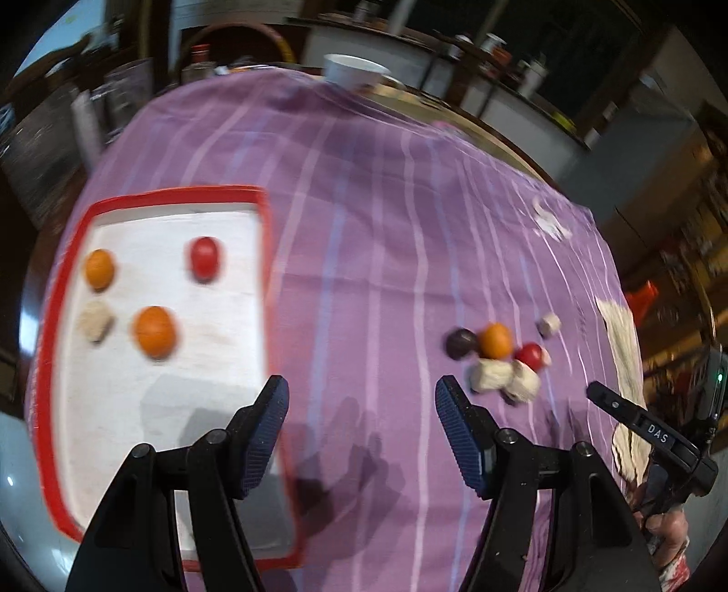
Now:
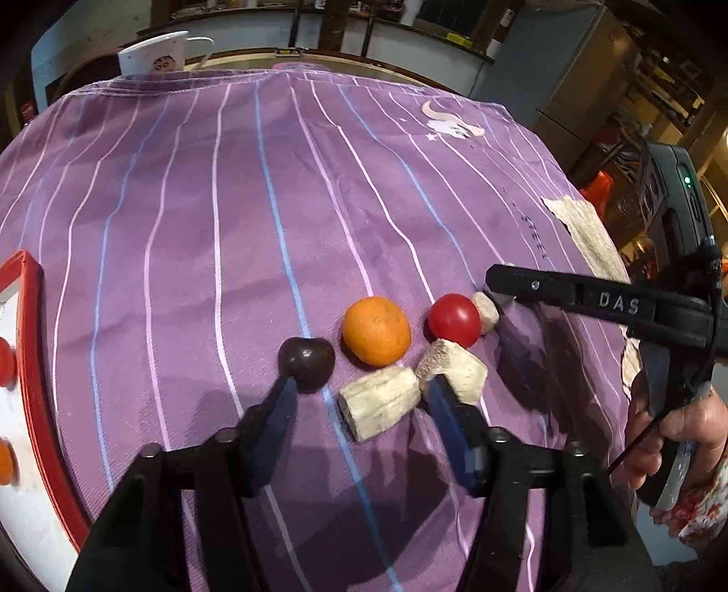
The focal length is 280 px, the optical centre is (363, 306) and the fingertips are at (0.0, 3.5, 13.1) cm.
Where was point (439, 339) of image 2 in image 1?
[518, 360]
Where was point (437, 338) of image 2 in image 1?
[517, 360]
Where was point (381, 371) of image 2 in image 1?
[495, 360]
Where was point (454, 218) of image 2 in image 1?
[539, 295]
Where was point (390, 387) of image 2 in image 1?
[502, 368]
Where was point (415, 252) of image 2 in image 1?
[516, 309]
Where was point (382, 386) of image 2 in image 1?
[500, 366]
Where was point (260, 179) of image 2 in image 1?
[438, 228]
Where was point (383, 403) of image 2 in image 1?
[498, 375]
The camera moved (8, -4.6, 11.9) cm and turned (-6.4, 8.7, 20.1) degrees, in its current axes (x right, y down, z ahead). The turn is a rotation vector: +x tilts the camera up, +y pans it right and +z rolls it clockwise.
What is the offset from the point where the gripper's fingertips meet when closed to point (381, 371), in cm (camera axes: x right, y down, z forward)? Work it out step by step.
Same point in image 1: (495, 360)
Lens distortion: small
Corrected for the turn = (495, 360) rotated by (6.4, -8.7, -20.1) degrees = (451, 288)
Parallax in y = 288 − 371 = -83 px
Pixels from centre = 288 − 306 = -18 px
Depth = (focal length × move down − pixels from centre × move ahead) ÷ parallax = (280 × (-4.6) − (-18) × 11.9) ÷ (-83) = (-1288 − (-214.2)) ÷ (-83) = -1073.8 ÷ (-83) = 12.9 cm
Right of the camera = (x − centre x) × depth ÷ focal length = (381 − 363) × 12.9 ÷ 280 = 0.8 cm
Down from the camera = (y − centre y) × depth ÷ focal length = (371 − 306) × 12.9 ÷ 280 = 3.0 cm
From the fingertips = (right, down, depth) − fingertips = (0.8, 3.0, 12.9) − (0.0, 3.5, 13.1) = (0.8, -0.5, -0.2) cm
If I closed now, would that point be between the fingertips? yes
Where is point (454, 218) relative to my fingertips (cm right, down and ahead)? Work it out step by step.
Same point in image 1: (539, 295)
Lens distortion: too large to triangulate
Depth ≈ 22.0 cm
Right of the camera ≈ 7.8 cm
Down from the camera ≈ -7.5 cm
From the fingertips = (right, down, depth) − fingertips = (7.8, -7.5, 22.0) − (0.0, 3.5, 13.1) = (7.8, -11.0, 8.9) cm
If I closed now, would that point be between the fingertips? no
